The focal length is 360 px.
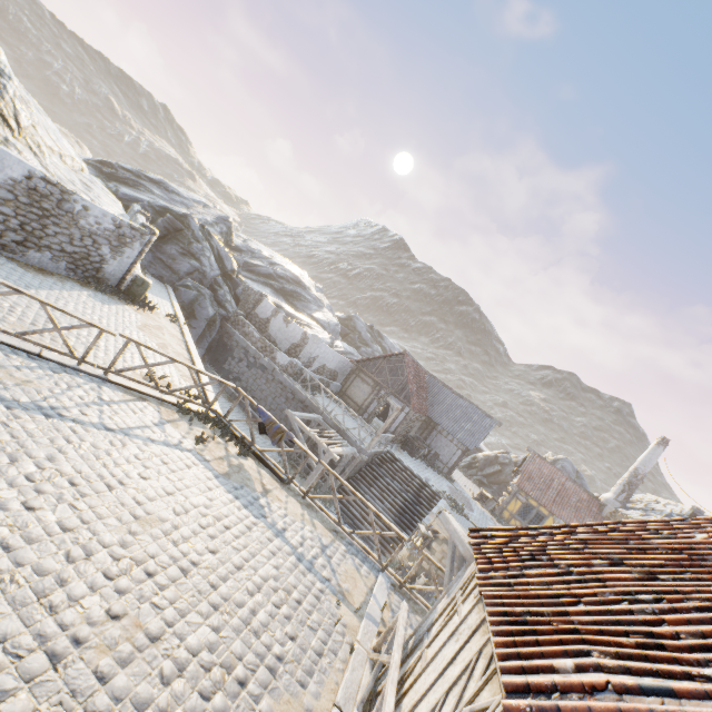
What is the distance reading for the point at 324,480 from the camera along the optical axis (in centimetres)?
1983

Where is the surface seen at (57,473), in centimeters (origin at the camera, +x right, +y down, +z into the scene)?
(-488, 192, 582)

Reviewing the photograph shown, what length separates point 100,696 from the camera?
3.79 m

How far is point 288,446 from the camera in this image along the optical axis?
21047 millimetres

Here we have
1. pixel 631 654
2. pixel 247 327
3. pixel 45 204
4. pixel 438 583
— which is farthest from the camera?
pixel 247 327

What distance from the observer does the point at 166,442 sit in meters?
8.47

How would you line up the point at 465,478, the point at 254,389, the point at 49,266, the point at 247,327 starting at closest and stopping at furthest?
the point at 49,266, the point at 254,389, the point at 247,327, the point at 465,478

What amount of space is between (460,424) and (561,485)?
847cm

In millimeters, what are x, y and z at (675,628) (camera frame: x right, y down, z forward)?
(3218, 2737, 3582)

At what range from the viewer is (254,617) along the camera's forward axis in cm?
584

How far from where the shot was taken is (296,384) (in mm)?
22125

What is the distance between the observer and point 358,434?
19984mm

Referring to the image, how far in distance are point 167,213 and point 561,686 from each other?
96.8 feet

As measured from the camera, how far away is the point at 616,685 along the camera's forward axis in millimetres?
3012

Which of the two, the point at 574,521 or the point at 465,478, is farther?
the point at 465,478

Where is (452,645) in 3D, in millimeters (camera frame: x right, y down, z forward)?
(1299, 3911, 4805)

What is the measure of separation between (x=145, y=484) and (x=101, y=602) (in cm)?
250

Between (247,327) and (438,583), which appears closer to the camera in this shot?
(438,583)

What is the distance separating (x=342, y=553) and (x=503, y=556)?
485cm

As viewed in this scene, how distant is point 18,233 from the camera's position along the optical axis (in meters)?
11.5

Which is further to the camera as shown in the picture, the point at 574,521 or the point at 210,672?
the point at 574,521

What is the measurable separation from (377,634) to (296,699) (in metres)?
2.75

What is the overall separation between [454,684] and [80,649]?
4.29 m
